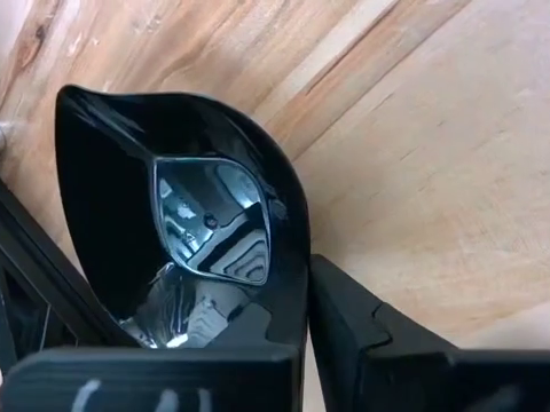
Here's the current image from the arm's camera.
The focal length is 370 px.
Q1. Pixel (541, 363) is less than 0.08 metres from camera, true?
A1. Yep

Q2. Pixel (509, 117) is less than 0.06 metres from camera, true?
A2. Nope

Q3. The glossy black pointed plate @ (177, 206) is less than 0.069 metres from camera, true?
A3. Nope

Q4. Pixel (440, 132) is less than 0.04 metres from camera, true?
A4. Nope

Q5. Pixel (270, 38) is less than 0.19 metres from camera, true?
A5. Yep

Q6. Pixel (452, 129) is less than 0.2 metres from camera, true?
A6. Yep

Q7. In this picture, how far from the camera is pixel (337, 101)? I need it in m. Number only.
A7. 0.101

